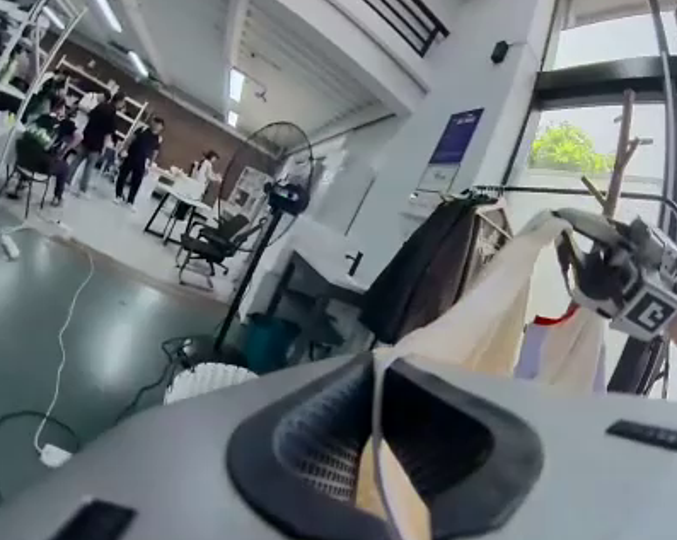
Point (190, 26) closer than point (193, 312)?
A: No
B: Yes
A

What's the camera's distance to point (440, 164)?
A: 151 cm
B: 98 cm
A

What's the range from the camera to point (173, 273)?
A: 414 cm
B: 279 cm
B

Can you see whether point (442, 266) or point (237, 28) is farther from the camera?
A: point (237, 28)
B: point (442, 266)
A

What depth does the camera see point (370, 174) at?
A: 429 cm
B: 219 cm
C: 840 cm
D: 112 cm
B

